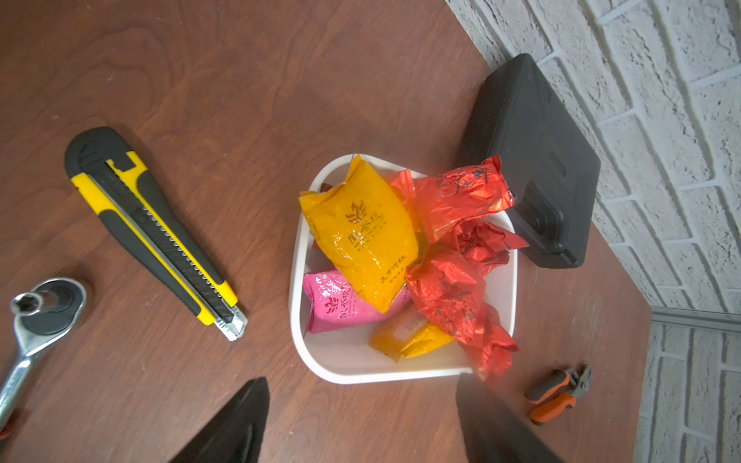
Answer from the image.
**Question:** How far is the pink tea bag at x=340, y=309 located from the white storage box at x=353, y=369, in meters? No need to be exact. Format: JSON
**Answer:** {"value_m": 0.05}

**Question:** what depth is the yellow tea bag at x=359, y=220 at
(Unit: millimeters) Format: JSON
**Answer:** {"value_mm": 180}

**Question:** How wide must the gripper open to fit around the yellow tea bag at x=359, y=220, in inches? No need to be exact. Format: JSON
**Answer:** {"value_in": 3}

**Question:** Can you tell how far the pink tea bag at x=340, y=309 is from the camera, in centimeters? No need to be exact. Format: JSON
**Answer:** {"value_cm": 23}

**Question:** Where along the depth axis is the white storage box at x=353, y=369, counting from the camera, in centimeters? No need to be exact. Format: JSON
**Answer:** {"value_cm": 20}

